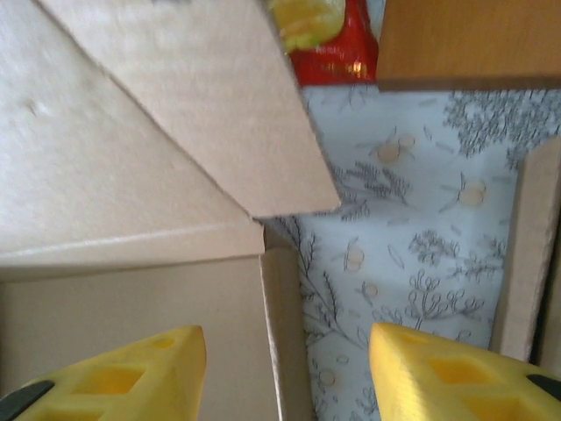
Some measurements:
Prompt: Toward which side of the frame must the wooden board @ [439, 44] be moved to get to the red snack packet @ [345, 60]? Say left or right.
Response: Left.

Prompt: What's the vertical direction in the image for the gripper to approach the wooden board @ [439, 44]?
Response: Up.

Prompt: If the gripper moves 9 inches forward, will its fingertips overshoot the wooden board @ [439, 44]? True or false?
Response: True.

